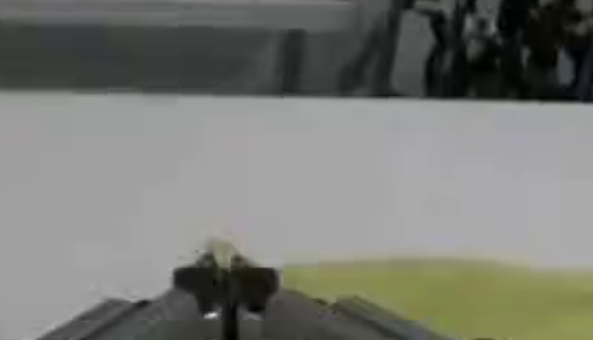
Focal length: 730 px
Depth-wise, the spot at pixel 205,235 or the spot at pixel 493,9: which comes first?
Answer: The spot at pixel 205,235.
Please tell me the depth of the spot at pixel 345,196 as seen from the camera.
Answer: 17.5 inches.
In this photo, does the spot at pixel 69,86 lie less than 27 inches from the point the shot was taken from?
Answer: No.
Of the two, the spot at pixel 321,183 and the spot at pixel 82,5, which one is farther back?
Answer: The spot at pixel 82,5.
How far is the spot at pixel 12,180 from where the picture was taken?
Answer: 15.9 inches.
